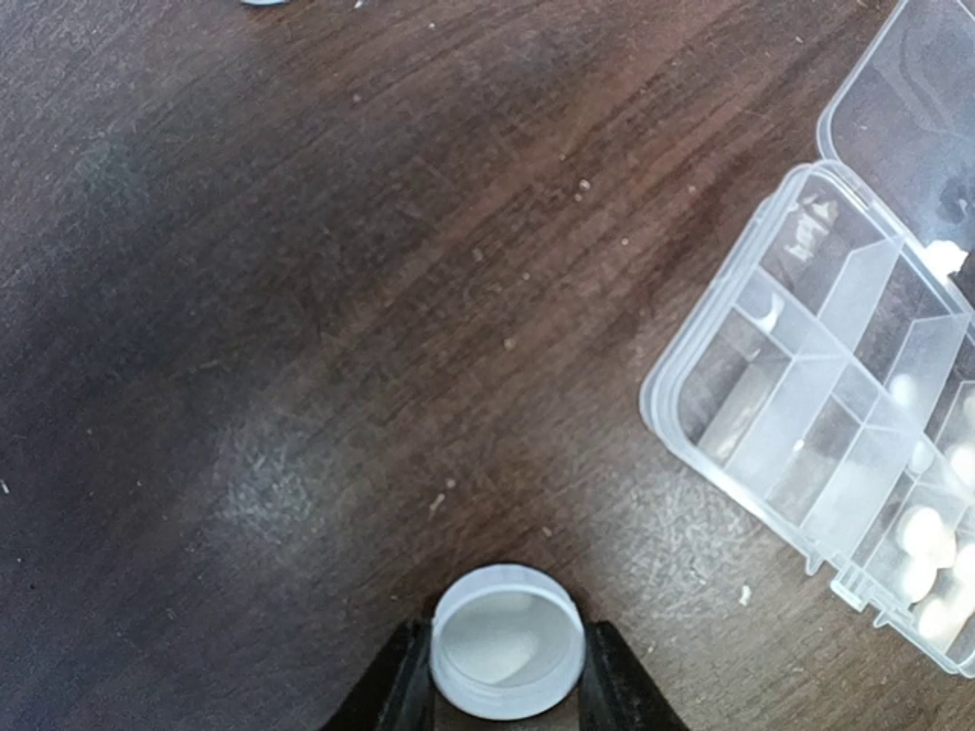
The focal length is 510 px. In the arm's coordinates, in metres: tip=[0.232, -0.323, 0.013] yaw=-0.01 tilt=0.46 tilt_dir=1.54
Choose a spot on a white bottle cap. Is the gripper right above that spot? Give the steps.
White bottle cap: at (509, 635)
Where the gripper would land: (506, 646)
Gap right in the picture ≈ 0.000 m
Gap up in the picture ≈ 0.004 m
Picture right, in the arm's axes = (cos(yaw), sin(yaw)) = (cos(-0.01), sin(-0.01)) = (1.000, -0.010)
Picture up, in the arm's axes = (-sin(yaw), cos(yaw)) = (0.010, 1.000)
Move = gap right × picture right + gap up × picture up = 0.000 × (1.000, -0.010) + 0.004 × (0.010, 1.000) = (0.000, 0.004) m
Target = tip + move = (0.232, -0.323) + (0.000, 0.004) = (0.232, -0.319) m
Length of the move = √(0.000² + 0.004²) = 0.004 m
Lined up (within 0.02 m)? 0.004 < 0.02, so yes
